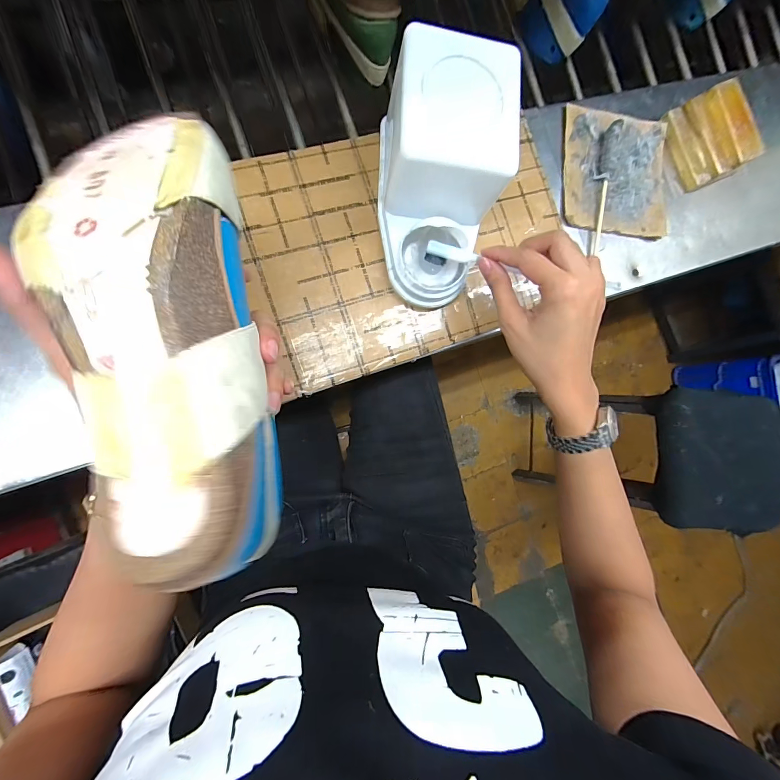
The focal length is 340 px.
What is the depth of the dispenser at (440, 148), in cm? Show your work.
Edges: (452, 30), (438, 308)
Actual span ≈ 25.1 cm
Span in the image = sqrt((452 - 438)^2 + (308 - 30)^2) = 278 px
Distance = focal length * actual span / span in the image = 340 * 25.1 / 278 = 30.7 cm
